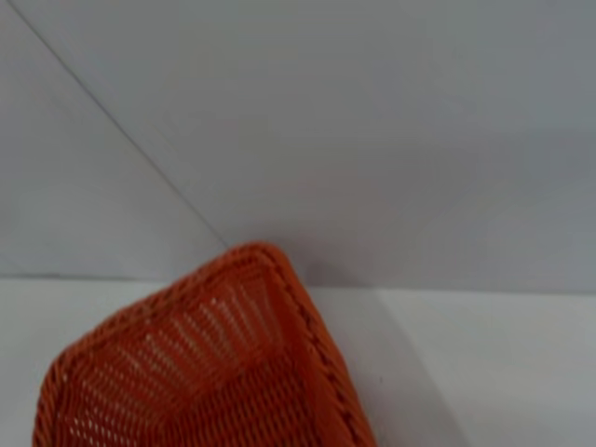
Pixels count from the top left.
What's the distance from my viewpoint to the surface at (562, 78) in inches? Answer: 10.3
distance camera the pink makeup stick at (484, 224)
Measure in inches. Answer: can't see any pink makeup stick
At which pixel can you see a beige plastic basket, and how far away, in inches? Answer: not found
